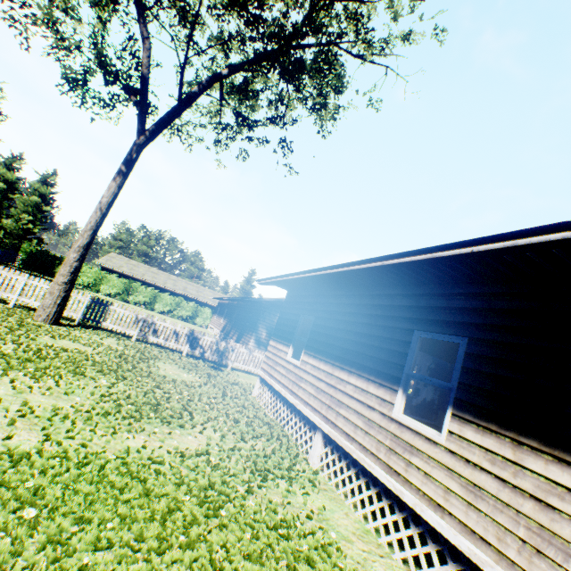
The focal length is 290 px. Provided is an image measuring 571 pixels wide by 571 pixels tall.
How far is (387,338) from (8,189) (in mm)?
38334

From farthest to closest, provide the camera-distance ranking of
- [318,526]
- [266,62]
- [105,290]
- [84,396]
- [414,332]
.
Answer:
1. [105,290]
2. [266,62]
3. [84,396]
4. [414,332]
5. [318,526]

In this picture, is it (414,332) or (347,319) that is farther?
(347,319)

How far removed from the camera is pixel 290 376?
9.00 m

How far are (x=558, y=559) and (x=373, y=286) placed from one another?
4.98m

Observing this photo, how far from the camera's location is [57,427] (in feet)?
14.8

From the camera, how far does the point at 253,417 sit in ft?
28.2

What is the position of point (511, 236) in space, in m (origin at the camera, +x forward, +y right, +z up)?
(3.06, 2.43, 0.52)

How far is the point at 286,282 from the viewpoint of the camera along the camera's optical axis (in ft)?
33.7

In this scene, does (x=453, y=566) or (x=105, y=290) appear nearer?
(x=453, y=566)

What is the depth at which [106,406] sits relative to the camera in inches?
226

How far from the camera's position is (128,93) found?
12.6 m

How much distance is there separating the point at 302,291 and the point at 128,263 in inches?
1542

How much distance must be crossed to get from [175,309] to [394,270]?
3701 centimetres

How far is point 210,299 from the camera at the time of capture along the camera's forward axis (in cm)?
4344

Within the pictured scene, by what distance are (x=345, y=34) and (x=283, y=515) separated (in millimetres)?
18393

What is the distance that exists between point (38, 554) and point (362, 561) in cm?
382

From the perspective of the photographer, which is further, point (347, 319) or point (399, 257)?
point (347, 319)

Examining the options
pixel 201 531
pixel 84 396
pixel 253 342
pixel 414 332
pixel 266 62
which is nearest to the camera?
pixel 201 531

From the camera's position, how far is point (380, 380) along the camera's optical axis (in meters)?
5.65

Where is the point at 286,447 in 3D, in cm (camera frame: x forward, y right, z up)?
(712, 3, -404)

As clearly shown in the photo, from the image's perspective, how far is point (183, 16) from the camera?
13.0 metres

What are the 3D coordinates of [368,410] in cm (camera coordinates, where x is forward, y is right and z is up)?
(564, 163, -248)
